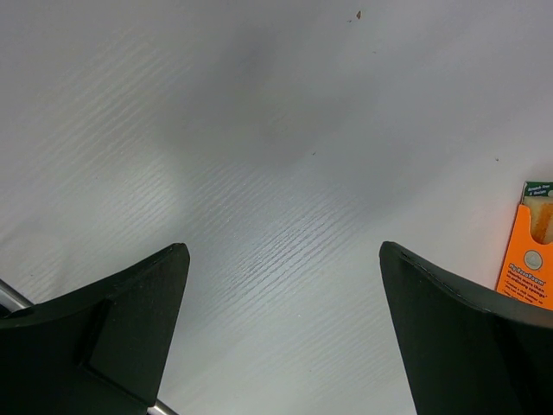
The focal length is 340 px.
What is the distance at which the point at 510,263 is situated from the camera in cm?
24.8

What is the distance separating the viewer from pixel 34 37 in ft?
0.560

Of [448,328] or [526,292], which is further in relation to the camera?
[526,292]

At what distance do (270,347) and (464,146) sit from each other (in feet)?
0.639

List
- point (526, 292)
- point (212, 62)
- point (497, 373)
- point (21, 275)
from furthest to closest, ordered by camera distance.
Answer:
point (526, 292)
point (21, 275)
point (212, 62)
point (497, 373)

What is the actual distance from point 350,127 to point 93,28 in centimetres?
15.0

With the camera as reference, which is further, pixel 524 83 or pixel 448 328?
pixel 524 83

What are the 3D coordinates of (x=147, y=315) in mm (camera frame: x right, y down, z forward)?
(-43, 34, 108)

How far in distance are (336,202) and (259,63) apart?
0.097 metres

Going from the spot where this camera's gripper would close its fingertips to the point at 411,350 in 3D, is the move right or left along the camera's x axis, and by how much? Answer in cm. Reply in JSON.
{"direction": "right", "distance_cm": 4.3}

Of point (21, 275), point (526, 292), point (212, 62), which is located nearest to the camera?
point (212, 62)

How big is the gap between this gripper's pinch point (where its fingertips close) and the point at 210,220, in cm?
7.9

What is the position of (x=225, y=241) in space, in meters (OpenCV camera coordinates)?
(-0.036, 0.022, 0.219)

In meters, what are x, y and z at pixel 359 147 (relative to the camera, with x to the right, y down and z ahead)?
(0.049, -0.038, 0.212)

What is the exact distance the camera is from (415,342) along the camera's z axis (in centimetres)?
11.0

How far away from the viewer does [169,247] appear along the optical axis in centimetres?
13.7

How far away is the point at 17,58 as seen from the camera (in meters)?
0.172

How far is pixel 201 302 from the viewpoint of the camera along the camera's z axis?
23.0cm

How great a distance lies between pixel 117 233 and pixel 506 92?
0.860ft

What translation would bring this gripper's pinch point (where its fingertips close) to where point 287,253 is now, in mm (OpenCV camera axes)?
(3, 12, 78)

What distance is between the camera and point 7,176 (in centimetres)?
18.9

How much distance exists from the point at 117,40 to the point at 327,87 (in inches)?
4.62

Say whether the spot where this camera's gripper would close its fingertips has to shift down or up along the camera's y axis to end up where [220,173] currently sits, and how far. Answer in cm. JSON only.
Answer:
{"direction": "up", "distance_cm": 4.0}

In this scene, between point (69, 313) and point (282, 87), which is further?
point (282, 87)

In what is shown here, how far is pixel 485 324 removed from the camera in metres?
0.071

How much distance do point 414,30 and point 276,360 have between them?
241 mm

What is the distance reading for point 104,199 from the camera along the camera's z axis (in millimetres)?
200
